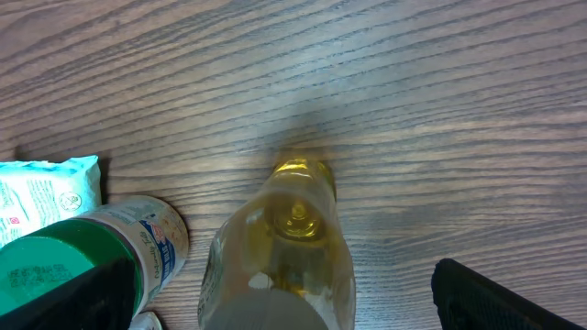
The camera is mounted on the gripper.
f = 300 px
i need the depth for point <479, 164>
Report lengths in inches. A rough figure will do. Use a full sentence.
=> Relative to the camera, point <479, 164> sits at a depth of 8in.
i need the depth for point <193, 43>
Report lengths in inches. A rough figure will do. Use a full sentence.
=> Relative to the camera, point <193, 43> sits at a depth of 8in.
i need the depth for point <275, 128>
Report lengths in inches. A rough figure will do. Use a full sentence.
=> Relative to the camera, point <275, 128> sits at a depth of 8in.
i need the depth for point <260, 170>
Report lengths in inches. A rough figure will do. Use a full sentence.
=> Relative to the camera, point <260, 170> sits at a depth of 8in.
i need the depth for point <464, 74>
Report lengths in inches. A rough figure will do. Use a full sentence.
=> Relative to the camera, point <464, 74> sits at a depth of 7in.
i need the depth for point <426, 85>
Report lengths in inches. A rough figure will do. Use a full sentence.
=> Relative to the camera, point <426, 85> sits at a depth of 7in.
